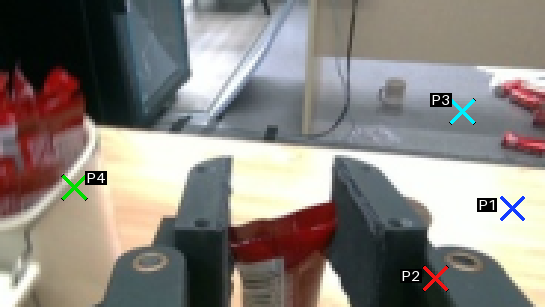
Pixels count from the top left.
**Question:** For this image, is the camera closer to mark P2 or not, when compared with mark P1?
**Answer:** Yes.

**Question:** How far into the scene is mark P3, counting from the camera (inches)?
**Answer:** 73.5 inches.

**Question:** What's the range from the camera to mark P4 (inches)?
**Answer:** 5.9 inches.

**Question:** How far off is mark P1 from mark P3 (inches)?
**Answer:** 65.1 inches.

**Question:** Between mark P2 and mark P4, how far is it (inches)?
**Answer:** 5.0 inches.

